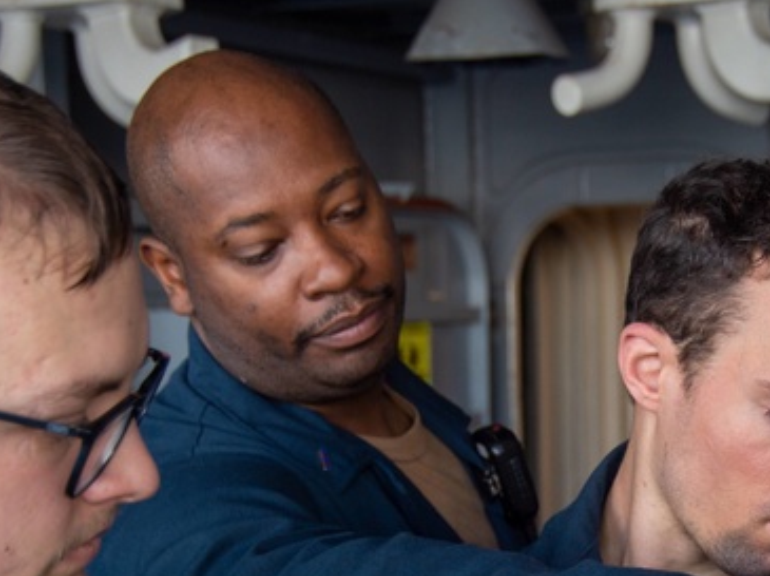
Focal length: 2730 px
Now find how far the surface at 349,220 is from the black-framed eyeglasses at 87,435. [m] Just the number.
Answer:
0.83
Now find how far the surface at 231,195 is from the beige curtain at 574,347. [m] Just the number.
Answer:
2.43
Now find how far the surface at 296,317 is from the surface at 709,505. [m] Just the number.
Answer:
0.42
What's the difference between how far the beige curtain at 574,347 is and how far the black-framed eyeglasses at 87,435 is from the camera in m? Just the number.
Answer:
3.17
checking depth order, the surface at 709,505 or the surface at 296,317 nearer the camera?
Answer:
surface at 709,505
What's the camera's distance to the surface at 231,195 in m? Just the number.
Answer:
1.75
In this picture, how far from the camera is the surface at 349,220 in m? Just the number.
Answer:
1.81
